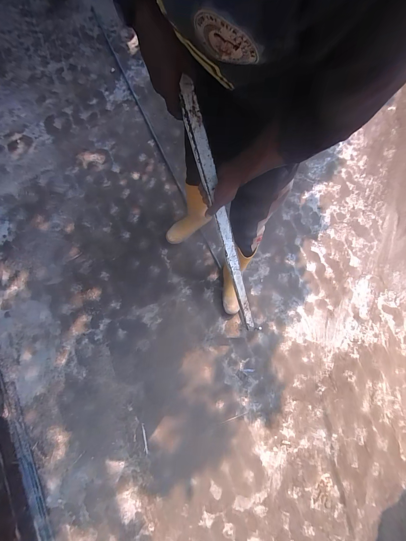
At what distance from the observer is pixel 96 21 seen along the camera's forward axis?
1400 mm

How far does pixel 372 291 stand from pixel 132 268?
1148mm

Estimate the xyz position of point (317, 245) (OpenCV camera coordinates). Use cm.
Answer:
(56.5, -12.6, 121.7)

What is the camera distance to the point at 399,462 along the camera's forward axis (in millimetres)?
1023

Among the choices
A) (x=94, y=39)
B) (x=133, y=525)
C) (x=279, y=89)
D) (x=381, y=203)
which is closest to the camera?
(x=279, y=89)

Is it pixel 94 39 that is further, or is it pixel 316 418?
pixel 94 39

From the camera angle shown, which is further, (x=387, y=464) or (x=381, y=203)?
(x=381, y=203)

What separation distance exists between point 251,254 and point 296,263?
0.429m

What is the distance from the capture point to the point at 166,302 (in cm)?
116.6

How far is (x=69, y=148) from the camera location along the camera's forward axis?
128.9cm

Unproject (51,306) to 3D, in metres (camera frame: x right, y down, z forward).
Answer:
(-0.698, 0.167, 1.133)

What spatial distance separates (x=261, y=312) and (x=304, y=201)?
61.2cm

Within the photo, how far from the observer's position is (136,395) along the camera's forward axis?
1067mm

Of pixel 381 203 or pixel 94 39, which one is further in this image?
pixel 94 39

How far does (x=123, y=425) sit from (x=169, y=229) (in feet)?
2.897

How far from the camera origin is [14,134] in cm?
128.5

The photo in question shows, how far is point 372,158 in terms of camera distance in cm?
127.4

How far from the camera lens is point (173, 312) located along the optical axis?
1.155 m

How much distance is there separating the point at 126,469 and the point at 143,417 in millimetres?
204

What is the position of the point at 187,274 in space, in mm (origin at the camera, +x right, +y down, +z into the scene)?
(-72, 19, 1187)

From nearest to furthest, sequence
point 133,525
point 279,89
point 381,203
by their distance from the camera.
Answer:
1. point 279,89
2. point 133,525
3. point 381,203

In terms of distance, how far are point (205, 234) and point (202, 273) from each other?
0.197m

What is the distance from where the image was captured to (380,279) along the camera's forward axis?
1173 millimetres
